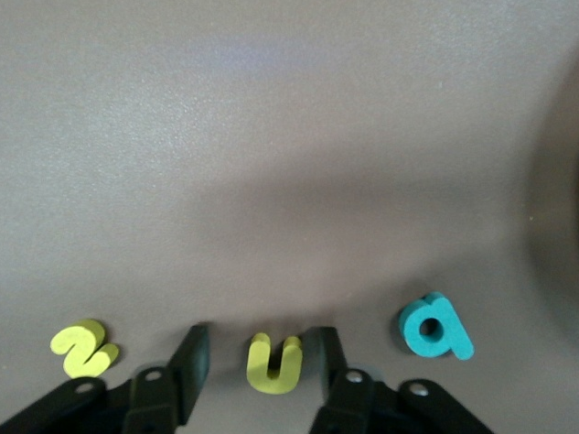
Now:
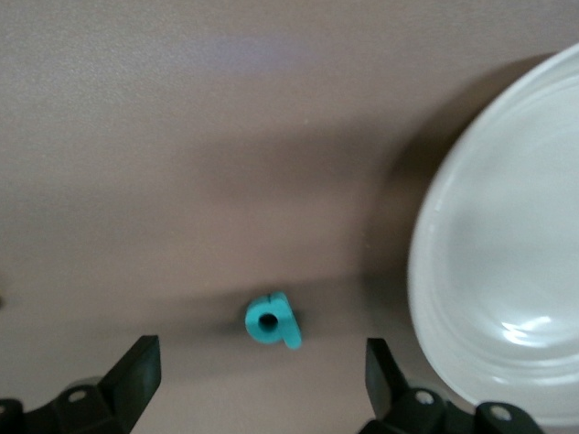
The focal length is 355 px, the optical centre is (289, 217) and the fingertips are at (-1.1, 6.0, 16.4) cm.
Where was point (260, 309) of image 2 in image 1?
[420, 315]
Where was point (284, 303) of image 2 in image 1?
[445, 302]
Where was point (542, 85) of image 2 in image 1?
out of view
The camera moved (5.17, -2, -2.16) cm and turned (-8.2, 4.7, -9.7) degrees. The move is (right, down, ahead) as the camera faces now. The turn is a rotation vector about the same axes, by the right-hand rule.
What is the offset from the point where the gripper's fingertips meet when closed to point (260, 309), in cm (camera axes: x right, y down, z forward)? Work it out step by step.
In image 1: (420, 315)
Lens distortion: small
Without the rotation = (420, 315) rotated by (8.2, -4.7, 9.7) degrees = (371, 278)
Shift in x = 371 − 260 = 111 px
Pixels from centre = 371 − 289 = 82 px
Depth = (focal length × move right − pixels from centre × move ahead) / shift = (355 × 5.17 − 82 × (-2.16)) / 111 = (1835.35 − (-177.12)) / 111 = 2012.47 / 111 = 18.1 cm
Right of the camera = (x − centre x) × depth / focal length = (260 − 289) × 18.1 / 355 = -1.5 cm
Down from the camera = (y − centre y) × depth / focal length = (309 − 217) × 18.1 / 355 = 4.7 cm
From the fingertips = (right, down, depth) − fingertips = (-1.5, 4.7, 18.1) − (-1.1, 6.0, 16.4) = (-0.4, -1.3, 1.7) cm
Is that point where the fingertips would close? no
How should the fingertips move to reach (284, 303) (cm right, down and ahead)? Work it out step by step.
In image 1: (445, 302)
Lens distortion: small
Without the rotation = (445, 302) rotated by (8.2, -4.7, 9.7) degrees = (397, 269)
Shift in x = 397 − 284 = 113 px
Pixels from centre = 397 − 289 = 108 px
Depth = (focal length × move right − pixels from centre × move ahead) / shift = (355 × 5.17 − 108 × (-2.16)) / 113 = (1835.35 − (-233.28)) / 113 = 2068.63 / 113 = 18.3 cm
Right of the camera = (x − centre x) × depth / focal length = (284 − 289) × 18.3 / 355 = -0.3 cm
Down from the camera = (y − centre y) × depth / focal length = (303 − 217) × 18.3 / 355 = 4.4 cm
From the fingertips = (right, down, depth) − fingertips = (-0.3, 4.4, 18.3) − (-1.1, 6.0, 16.4) = (0.8, -1.6, 1.9) cm
Is that point where the fingertips would close? no
